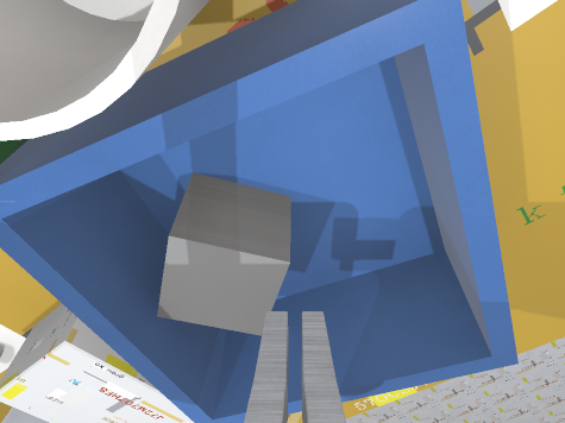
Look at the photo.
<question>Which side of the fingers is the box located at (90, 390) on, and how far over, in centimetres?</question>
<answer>8.8 cm left, more or less.</answer>
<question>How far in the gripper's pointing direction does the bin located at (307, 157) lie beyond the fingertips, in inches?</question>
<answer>About 2.1 in along the axis.</answer>
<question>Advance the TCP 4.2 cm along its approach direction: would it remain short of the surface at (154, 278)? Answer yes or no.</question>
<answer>No.</answer>
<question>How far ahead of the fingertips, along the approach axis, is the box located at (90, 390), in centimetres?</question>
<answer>1.6 cm more.</answer>
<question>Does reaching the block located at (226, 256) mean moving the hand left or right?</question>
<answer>That's left.</answer>
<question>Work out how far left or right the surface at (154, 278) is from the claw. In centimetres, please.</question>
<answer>Close to 5.3 cm left.</answer>
